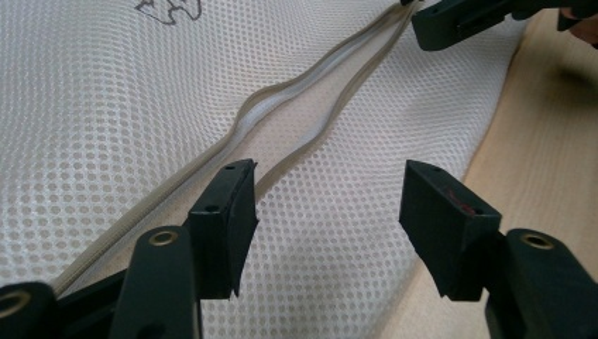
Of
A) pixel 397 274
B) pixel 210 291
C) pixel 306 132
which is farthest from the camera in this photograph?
pixel 306 132

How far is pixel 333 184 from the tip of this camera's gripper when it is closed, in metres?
0.043

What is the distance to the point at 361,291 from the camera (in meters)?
0.131

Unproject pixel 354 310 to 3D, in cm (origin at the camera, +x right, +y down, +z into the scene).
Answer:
(2.3, 5.9, 12.8)

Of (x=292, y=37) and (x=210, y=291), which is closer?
(x=210, y=291)

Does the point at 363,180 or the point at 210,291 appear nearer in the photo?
the point at 210,291

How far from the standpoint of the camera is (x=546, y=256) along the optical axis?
0.062 metres

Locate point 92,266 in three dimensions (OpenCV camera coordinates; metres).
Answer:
(-0.077, 0.036, 0.112)

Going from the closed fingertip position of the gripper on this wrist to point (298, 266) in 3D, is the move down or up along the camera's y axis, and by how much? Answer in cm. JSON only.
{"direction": "down", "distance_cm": 3.4}

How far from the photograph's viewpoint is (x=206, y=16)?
0.191 m

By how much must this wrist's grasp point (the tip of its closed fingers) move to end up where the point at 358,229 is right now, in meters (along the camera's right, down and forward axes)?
(0.019, 0.021, 0.031)

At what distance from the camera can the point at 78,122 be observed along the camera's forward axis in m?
0.136

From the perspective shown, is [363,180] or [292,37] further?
[292,37]

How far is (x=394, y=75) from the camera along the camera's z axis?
7.88 inches

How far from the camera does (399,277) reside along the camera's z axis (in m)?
0.137

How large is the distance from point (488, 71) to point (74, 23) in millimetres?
259

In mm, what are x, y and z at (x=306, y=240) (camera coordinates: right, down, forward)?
(3, 32, 139)

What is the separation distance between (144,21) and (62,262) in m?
0.133

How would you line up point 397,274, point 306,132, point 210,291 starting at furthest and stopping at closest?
point 306,132, point 397,274, point 210,291

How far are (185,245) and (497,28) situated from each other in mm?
274

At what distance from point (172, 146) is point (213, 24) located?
0.090m

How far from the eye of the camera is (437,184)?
8.3 centimetres

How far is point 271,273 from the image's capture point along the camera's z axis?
0.130 metres

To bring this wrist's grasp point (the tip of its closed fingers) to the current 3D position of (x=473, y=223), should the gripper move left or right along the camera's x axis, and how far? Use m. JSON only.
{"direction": "right", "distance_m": 0.030}

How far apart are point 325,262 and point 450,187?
0.234 ft

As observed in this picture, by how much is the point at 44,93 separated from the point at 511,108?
27.3 cm

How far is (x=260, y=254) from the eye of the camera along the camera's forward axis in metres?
0.133
